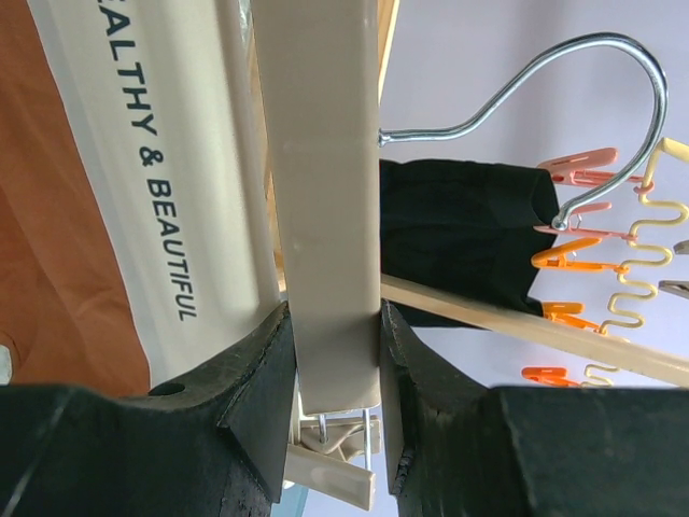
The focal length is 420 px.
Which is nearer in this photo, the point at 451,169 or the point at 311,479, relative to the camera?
the point at 311,479

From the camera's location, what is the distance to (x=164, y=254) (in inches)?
5.38

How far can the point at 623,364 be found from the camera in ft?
1.31

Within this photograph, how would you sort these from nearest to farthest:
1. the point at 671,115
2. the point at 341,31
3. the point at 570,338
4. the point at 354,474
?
the point at 341,31
the point at 354,474
the point at 570,338
the point at 671,115

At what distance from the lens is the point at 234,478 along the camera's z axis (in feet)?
0.21

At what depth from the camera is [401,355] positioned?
0.308ft

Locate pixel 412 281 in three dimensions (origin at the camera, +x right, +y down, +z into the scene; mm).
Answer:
(71, 30, 497)

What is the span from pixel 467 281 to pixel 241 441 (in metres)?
0.42

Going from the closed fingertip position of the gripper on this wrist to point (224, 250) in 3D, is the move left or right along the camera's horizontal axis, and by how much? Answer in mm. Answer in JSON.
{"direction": "left", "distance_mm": 35}

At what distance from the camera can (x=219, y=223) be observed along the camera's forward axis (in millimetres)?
128

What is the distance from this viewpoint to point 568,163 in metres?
0.32

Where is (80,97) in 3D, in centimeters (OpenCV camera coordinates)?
(-8.0, -4.6, 12.3)

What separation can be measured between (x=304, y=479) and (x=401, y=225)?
307 mm

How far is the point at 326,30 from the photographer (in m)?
0.10

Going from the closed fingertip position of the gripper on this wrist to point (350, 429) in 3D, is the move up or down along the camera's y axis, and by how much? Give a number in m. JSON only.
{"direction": "down", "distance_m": 0.054}

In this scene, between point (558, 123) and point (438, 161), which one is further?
point (558, 123)

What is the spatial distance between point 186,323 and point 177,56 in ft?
0.28

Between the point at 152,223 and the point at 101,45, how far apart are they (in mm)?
51

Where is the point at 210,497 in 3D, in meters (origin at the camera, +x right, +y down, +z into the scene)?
(-0.021, 0.035, 0.061)

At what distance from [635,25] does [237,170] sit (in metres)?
0.64

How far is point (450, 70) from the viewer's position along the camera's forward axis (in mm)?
618

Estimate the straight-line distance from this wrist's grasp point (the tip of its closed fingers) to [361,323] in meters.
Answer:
0.02

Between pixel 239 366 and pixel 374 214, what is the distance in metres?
0.05

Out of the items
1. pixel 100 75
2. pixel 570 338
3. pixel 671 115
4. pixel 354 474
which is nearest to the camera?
pixel 100 75

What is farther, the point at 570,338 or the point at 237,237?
the point at 570,338

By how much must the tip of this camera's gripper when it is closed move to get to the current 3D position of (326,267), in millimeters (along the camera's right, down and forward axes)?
(-2, -15, -28)

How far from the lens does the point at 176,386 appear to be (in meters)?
0.07
